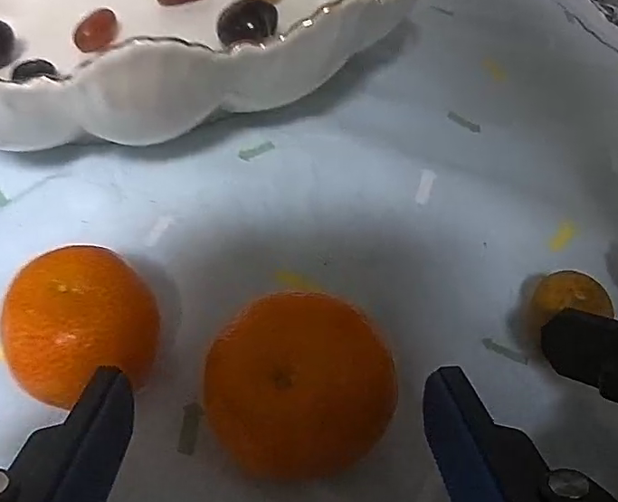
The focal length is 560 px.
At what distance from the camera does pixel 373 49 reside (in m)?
0.263

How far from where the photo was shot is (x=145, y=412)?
14.4cm

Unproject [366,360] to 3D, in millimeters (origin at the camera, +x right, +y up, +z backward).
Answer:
(13, -25, -124)

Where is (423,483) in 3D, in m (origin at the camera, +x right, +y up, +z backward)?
(0.031, -0.061, -0.136)

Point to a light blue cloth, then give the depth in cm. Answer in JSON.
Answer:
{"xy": [375, 180], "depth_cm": 20.4}

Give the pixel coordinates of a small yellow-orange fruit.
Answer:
(568, 299)

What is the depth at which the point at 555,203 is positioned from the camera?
20.2cm

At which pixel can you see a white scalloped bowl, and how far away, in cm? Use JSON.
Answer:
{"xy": [139, 106], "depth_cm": 15.5}

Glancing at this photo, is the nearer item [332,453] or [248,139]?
[332,453]

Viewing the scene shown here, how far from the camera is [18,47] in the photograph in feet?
0.807

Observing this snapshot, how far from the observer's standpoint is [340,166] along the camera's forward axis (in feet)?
0.678

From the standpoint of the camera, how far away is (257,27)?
22.6cm

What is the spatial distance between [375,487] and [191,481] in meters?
0.047

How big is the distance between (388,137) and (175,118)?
0.090 metres

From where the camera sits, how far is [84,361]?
0.127 meters

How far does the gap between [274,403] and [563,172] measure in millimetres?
163

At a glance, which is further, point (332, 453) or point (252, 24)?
point (252, 24)

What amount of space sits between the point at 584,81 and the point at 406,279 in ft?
0.576

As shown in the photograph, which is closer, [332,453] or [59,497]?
[59,497]

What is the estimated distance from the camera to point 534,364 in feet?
0.520
